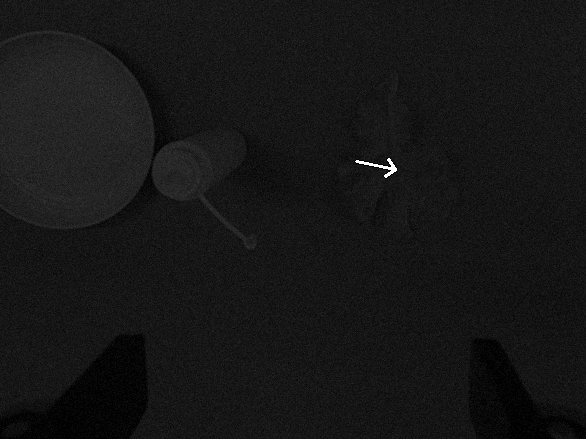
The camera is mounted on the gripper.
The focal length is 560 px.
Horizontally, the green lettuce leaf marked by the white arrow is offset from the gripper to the right.
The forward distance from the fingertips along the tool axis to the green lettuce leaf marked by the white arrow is 39.5 centimetres.
